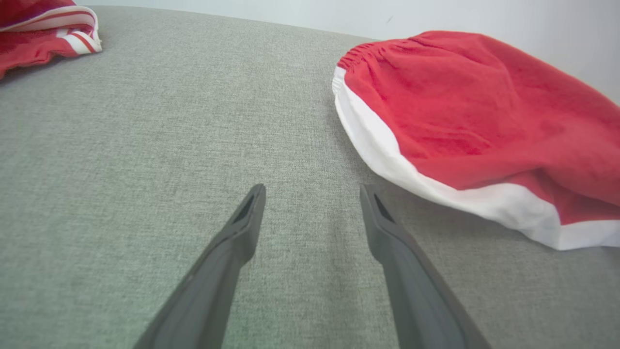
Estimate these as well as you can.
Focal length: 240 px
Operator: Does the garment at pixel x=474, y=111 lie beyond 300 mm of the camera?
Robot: nope
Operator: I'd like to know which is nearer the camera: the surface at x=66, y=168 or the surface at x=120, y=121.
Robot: surface at x=66, y=168
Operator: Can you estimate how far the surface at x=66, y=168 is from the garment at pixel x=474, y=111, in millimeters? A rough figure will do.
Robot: 245
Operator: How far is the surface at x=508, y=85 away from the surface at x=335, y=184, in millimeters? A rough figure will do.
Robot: 130
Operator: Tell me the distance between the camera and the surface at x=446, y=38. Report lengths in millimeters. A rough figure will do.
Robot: 160
